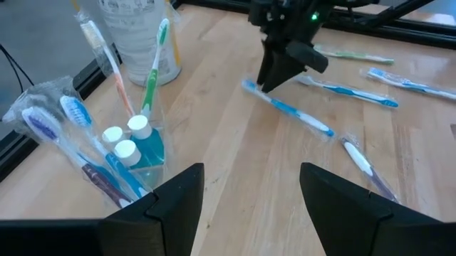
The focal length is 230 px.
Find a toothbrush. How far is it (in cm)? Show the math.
Location: (249, 85)
Edges: (242, 82), (333, 135)
Apparent size = √((333 - 242)² + (135 - 82)²) = 105 px
True size ≈ 19.2 cm
Distance from the camera = focal length × true size / apparent size = 230 × 19.2 / 105 = 42.1 cm
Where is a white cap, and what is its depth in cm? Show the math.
Location: (138, 124)
Edges: (134, 116), (145, 138)
Apparent size = √((145 - 134)² + (138 - 116)²) = 25 px
True size ≈ 2.8 cm
Distance from the camera = focal length × true size / apparent size = 230 × 2.8 / 25 = 25.8 cm
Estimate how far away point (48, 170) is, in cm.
33.3
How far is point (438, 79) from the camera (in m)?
0.460
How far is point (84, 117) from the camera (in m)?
0.203
